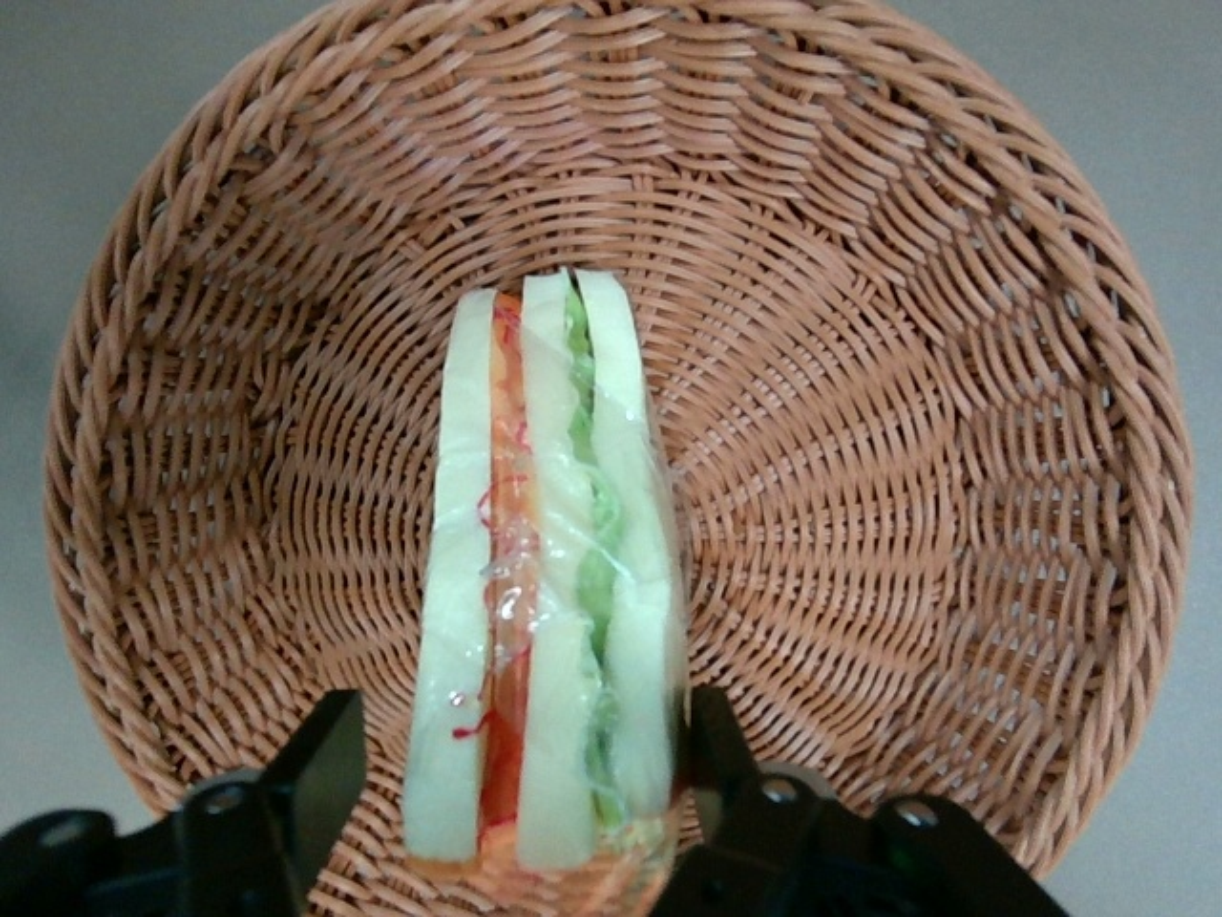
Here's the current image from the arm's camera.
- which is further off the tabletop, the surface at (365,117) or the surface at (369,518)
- The surface at (365,117).
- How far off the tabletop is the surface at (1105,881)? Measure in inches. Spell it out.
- Zero inches.
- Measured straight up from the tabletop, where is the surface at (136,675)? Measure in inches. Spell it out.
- Two inches.
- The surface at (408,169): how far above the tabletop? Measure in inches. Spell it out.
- One inch.
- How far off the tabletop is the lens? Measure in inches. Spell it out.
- Nine inches.
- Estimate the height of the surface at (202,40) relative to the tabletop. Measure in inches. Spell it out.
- Zero inches.
